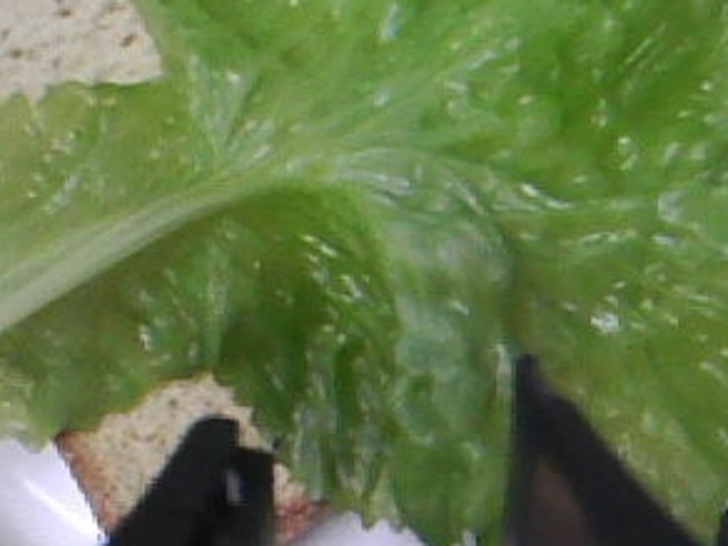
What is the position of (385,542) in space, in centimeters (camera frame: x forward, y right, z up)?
(21.4, 0.4, -4.5)

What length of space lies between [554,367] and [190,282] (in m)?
0.057

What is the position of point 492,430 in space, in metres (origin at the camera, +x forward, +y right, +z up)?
(0.172, 0.018, -0.022)

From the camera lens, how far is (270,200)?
7.44 inches

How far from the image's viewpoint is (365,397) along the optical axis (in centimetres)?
18.7

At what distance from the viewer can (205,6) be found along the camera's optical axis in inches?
7.93

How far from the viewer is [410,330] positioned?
0.177 metres

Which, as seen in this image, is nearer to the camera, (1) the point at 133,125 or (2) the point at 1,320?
(2) the point at 1,320

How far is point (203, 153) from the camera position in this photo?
190mm

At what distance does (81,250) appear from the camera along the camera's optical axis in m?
0.180

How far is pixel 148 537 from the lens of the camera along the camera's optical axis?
91 millimetres

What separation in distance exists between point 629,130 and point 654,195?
0.58 inches

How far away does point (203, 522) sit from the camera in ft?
0.305

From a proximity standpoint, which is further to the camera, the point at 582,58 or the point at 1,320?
the point at 582,58

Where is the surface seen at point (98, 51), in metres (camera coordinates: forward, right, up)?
(0.213, -0.047, 0.039)

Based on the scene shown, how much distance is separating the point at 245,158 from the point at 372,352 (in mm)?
36

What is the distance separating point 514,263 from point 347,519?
61 millimetres

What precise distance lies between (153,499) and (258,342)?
0.098 m

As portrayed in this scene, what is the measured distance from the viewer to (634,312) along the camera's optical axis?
0.597 feet
